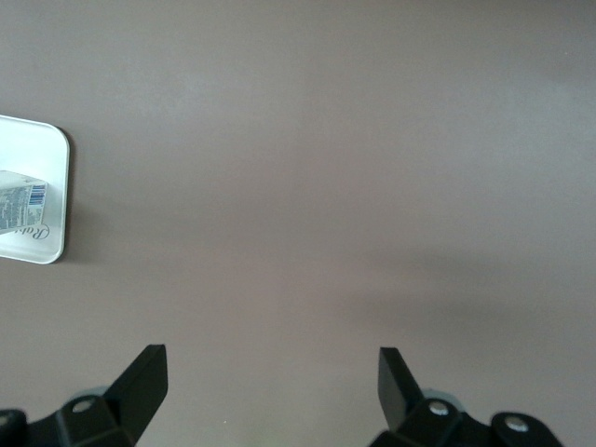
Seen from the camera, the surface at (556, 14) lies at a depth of forty-nine centimetres.
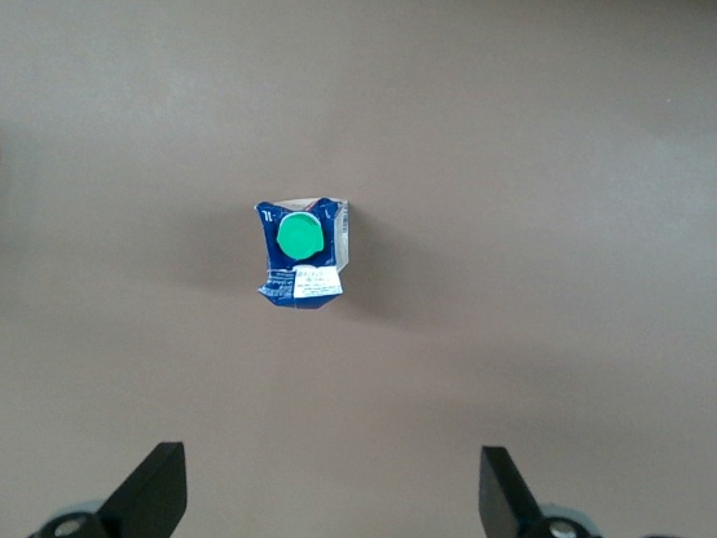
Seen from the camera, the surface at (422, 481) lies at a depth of sixty centimetres.
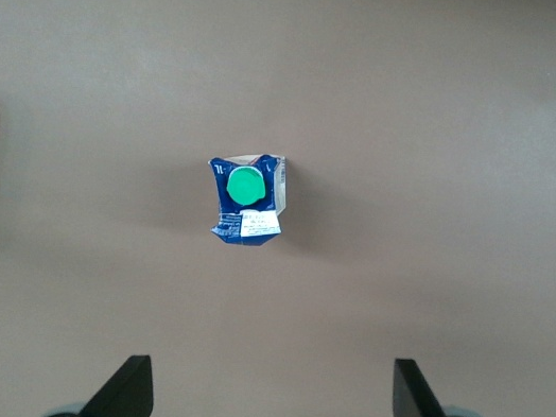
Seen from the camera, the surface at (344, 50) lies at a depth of fifty-three centimetres.
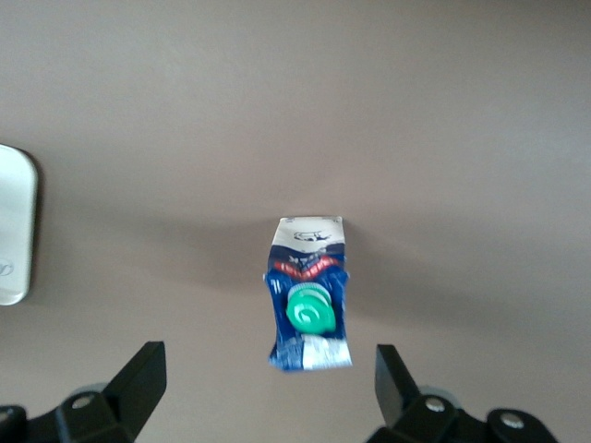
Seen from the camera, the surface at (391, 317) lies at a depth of forty-six centimetres.
